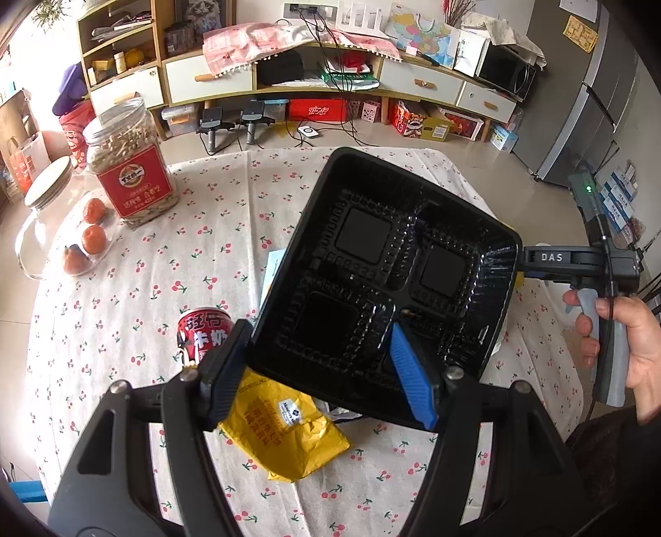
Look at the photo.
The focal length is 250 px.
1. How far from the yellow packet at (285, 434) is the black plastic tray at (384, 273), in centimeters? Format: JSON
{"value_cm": 13.5}
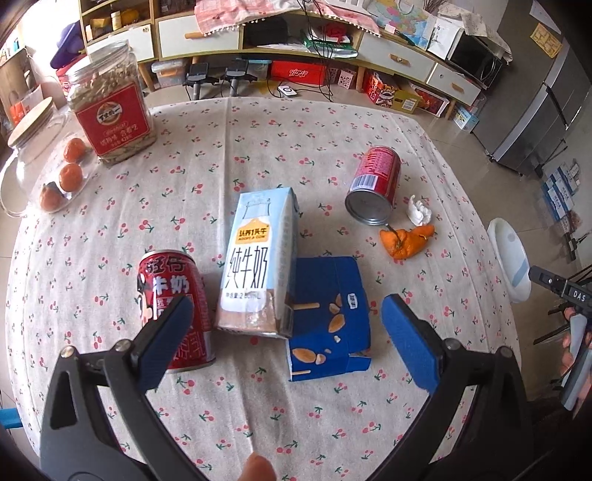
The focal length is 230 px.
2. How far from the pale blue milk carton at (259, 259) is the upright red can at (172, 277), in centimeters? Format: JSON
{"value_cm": 6.2}
